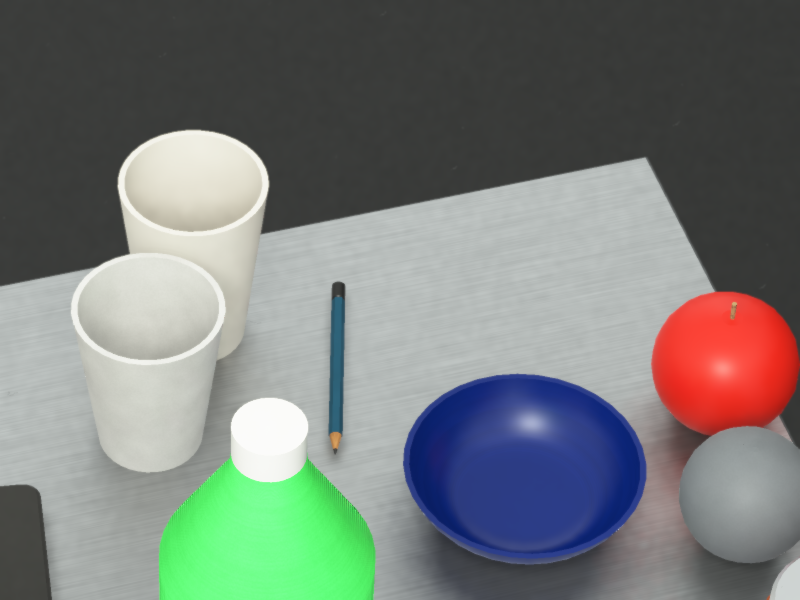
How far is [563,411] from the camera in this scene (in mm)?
1821

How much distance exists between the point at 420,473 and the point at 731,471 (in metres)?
0.16

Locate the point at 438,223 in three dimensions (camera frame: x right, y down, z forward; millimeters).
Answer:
(21, -41, 1935)

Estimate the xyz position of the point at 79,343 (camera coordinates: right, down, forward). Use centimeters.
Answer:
(-15.5, 2.1, 175.6)

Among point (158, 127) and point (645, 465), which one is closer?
point (645, 465)

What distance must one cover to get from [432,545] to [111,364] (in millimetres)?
183

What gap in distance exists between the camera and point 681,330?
5.921ft

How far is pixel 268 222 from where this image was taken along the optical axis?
3236mm

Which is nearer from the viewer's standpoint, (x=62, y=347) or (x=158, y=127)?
(x=62, y=347)

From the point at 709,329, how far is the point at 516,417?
0.11m

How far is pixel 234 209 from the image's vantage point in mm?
1846

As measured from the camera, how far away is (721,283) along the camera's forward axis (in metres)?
3.21

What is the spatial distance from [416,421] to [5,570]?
8.50 inches

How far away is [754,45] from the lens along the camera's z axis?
3421 millimetres

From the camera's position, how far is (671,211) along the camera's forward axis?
1.95 meters

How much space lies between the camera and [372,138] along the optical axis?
3315 millimetres

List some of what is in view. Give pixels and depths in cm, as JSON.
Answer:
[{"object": "bowl", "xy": [524, 468], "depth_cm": 181.4}, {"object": "pencil", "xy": [337, 364], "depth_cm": 185.4}]
